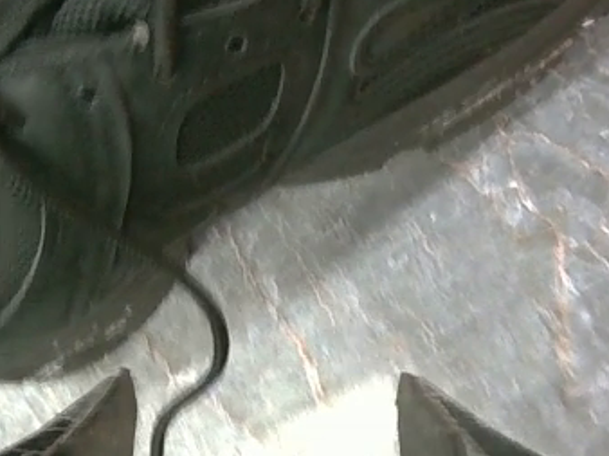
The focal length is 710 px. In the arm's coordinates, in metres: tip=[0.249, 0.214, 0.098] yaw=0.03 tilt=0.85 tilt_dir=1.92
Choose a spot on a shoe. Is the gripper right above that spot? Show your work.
Shoe: at (254, 27)
Spot straight below the gripper: (356, 344)
Error right in the picture ~ 0.000 m
Error up in the picture ~ 0.075 m
Picture right, in the arm's axes = (cos(yaw), sin(yaw)) = (cos(0.03), sin(0.03)) = (1.000, 0.030)
Picture up, in the arm's axes = (-sin(yaw), cos(yaw)) = (-0.030, 1.000)
Move = error right * picture right + error up * picture up = 0.000 * (1.000, 0.030) + 0.075 * (-0.030, 1.000) = (-0.002, 0.075) m
Goal = tip + move = (0.249, 0.214) + (-0.002, 0.075) = (0.247, 0.289) m
Length of the move = sqrt((-0.002)**2 + 0.075**2) = 0.075 m
Lined up (within 0.02 m)? 0.075 >= 0.02, so no
